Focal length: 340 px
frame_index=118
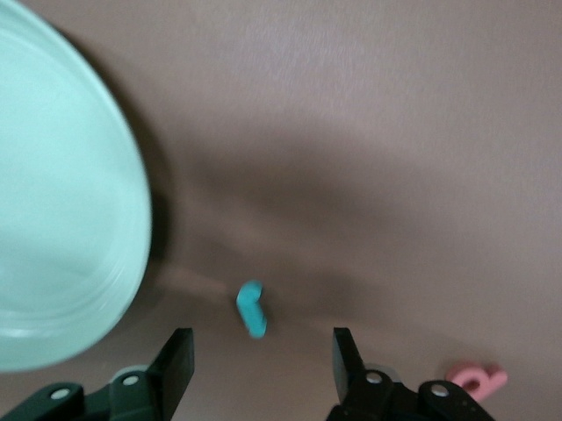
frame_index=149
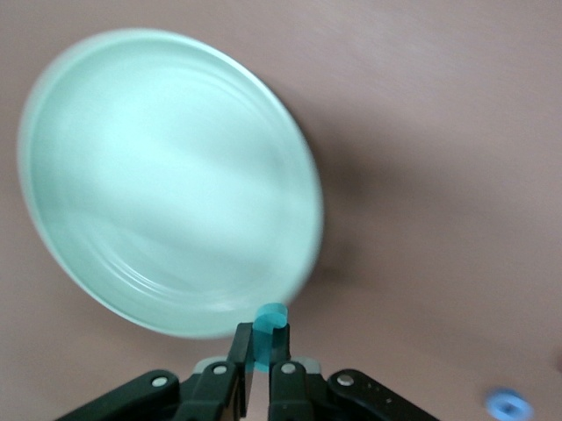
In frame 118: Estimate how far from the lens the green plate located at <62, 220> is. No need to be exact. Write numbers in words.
One hundred eighty-six millimetres

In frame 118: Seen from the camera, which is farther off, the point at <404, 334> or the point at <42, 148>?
The point at <404, 334>

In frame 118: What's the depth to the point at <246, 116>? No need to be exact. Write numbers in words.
One hundred seventy-two millimetres

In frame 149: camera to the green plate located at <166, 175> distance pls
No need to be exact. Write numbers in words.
Two hundred twenty-eight millimetres

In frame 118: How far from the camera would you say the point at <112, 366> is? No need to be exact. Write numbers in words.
Two hundred twenty-one millimetres

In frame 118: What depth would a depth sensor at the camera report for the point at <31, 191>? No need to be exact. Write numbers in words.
One hundred eighty-two millimetres

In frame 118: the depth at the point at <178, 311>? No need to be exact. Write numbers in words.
Two hundred seven millimetres

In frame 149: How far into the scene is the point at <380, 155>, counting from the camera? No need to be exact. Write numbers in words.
Two hundred four millimetres

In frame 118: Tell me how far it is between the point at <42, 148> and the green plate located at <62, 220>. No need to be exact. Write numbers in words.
Thirty-nine millimetres

